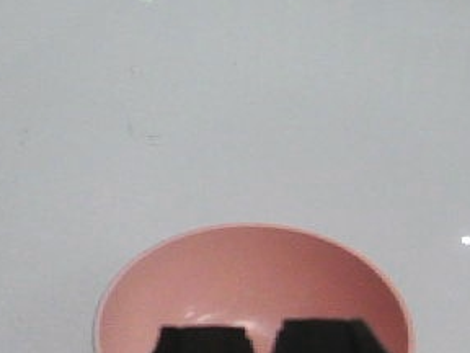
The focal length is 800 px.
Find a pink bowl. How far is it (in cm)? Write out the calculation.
Location: (252, 277)
Opposite edges: (97, 324), (392, 287)
Size in the image = √((392 − 97)² + (324 − 287)²) = 297 px
Physical size ≈ 13.5 cm
Distance = focal length × physical size / size in the image = 800 × 13.5 / 297 = 36.4 cm
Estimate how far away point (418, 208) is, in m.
0.52
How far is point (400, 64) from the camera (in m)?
0.70
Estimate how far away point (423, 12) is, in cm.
80.4
